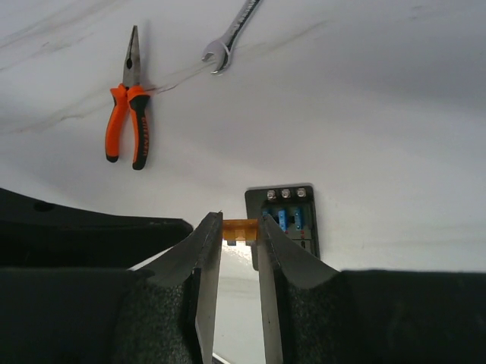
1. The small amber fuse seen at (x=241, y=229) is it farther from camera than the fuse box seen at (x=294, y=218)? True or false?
False
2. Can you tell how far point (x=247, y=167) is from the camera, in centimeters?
The distance from the camera to point (x=247, y=167) is 30.9 cm.
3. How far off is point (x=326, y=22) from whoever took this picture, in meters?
Looking through the camera, point (x=326, y=22) is about 0.258 m away.
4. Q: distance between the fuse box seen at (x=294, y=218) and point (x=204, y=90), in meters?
The segment joining the fuse box seen at (x=294, y=218) and point (x=204, y=90) has a length of 0.165 m.
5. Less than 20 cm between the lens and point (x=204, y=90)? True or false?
False
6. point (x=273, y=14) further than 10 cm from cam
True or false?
True
